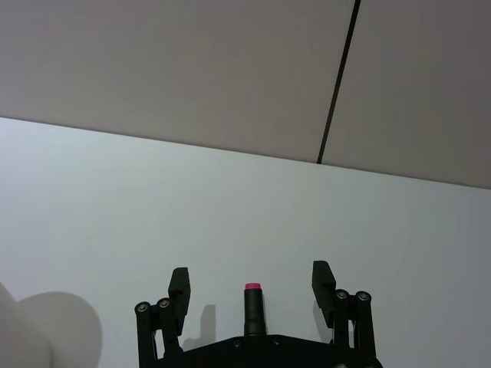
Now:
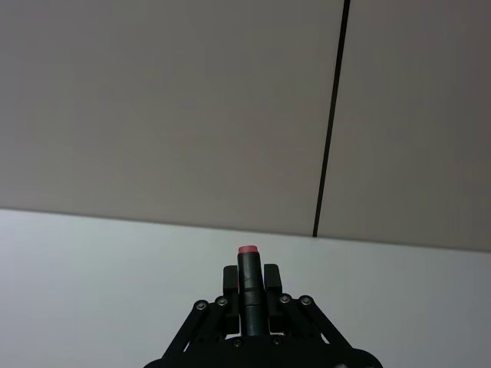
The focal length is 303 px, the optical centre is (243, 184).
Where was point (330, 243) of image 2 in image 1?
[333, 170]
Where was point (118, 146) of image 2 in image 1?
[126, 59]
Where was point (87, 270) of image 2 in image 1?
[99, 182]
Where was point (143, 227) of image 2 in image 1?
[152, 145]
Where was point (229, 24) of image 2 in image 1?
out of view
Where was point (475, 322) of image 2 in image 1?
[461, 246]
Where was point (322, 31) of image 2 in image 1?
out of view
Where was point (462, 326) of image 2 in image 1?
[449, 248]
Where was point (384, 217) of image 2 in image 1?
[390, 147]
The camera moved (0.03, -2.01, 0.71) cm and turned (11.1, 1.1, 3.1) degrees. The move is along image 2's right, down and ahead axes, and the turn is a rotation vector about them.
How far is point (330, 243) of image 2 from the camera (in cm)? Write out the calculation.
In image 1: (333, 170)
Lens distortion: small
With the camera's turn undone = (333, 170) rotated by (-11.1, -1.1, -3.1) degrees = (328, 224)
Shift in y = 224 − 243 = -19 px
Pixels from centre = 224 − 184 = 40 px
Depth = (focal length × move down − pixels from centre × move ahead) / shift = (303 × (-2.01) − 40 × 0.71) / (-19) = (-609.03 − 28.4) / (-19) = -637.43 / (-19) = 33.5 cm
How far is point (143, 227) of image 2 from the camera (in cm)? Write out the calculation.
In image 1: (152, 145)
Lens distortion: small
With the camera's turn undone = (152, 145) rotated by (-11.1, -1.1, -3.1) degrees = (146, 209)
Shift in y = 209 − 227 = -18 px
Pixels from centre = 209 − 184 = 25 px
Depth = (focal length × move down − pixels from centre × move ahead) / shift = (303 × (-2.01) − 25 × 0.71) / (-18) = (-609.03 − 17.75) / (-18) = -626.78 / (-18) = 34.8 cm
